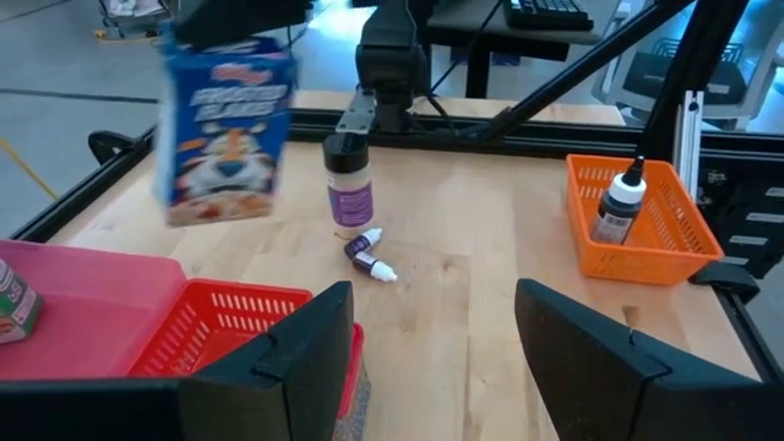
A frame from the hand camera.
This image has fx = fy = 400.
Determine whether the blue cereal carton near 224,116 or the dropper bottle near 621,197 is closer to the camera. the blue cereal carton
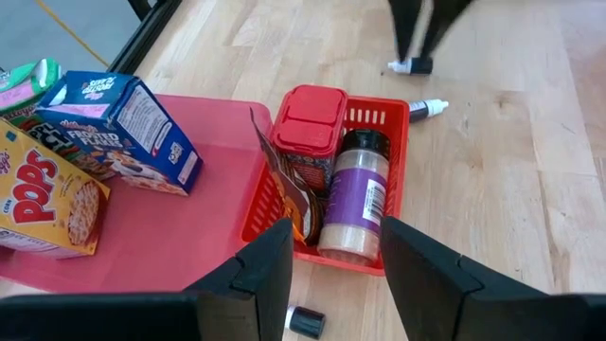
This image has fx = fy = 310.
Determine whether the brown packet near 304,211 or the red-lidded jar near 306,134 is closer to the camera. the brown packet
